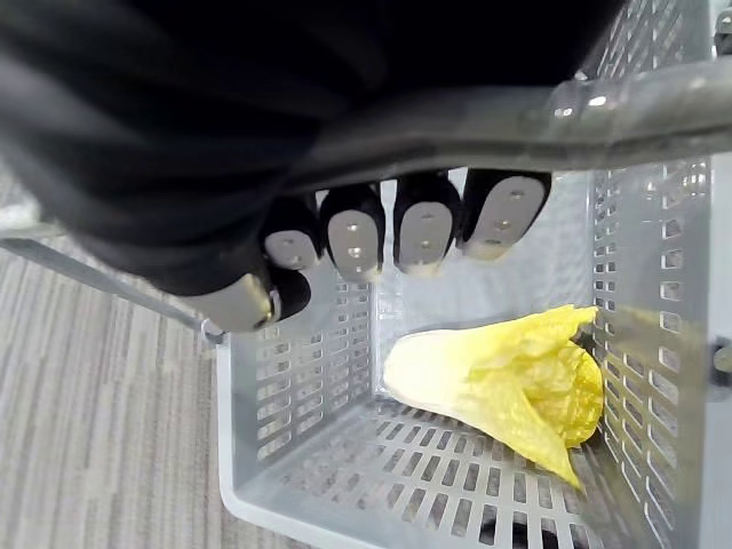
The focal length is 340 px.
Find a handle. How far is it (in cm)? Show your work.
Position in the image: (641, 98)
Edge pixels: (507, 88), (517, 168)
Size in the image = sqrt((517 - 507)^2 + (168 - 88)^2) = 81 px
Actual size: about 1.3 cm
Depth = focal length * actual size / size in the image = 340 * 1.3 / 81 = 5.5 cm
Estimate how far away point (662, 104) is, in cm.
4.9
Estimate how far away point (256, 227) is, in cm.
7.5
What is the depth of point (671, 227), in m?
0.14
